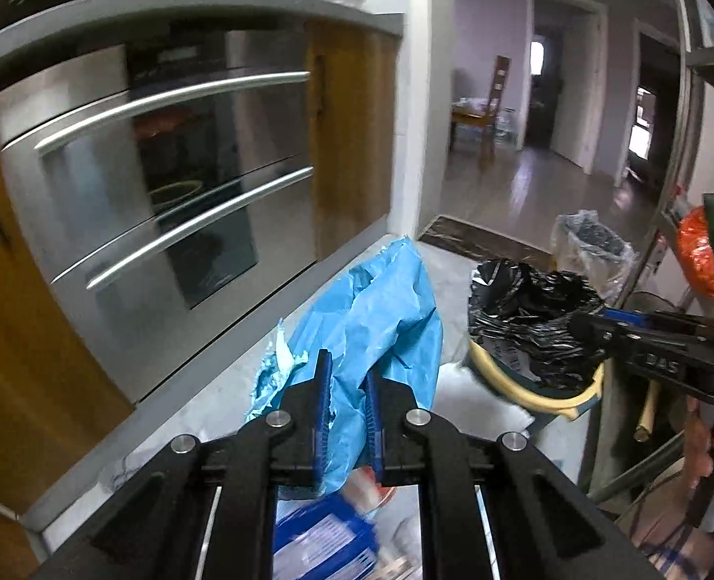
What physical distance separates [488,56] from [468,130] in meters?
0.968

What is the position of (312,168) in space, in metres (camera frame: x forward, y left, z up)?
(0.629, 0.095, 0.264)

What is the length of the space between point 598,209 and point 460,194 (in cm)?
124.5

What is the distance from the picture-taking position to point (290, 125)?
56.8 centimetres

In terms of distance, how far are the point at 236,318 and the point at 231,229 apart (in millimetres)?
217

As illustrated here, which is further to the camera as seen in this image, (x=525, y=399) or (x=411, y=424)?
(x=525, y=399)

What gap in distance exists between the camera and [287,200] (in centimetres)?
66.0

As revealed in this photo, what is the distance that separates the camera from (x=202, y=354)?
1.997 ft

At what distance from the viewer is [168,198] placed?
0.411m

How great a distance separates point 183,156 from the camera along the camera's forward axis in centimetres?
40.2

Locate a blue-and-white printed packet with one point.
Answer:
(324,553)

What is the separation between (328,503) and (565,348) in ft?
0.809

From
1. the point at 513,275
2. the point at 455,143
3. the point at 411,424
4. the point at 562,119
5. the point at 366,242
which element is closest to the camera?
the point at 411,424

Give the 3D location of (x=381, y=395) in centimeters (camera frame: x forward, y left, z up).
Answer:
(8.9, -0.8, -3.2)

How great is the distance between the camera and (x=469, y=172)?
1933 millimetres

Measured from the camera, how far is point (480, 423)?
36.2 cm

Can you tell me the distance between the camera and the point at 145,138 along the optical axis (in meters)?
0.330

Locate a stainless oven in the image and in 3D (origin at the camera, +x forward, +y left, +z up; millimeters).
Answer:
(164, 178), at (389, 299, 174)

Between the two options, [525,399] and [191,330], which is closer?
[525,399]
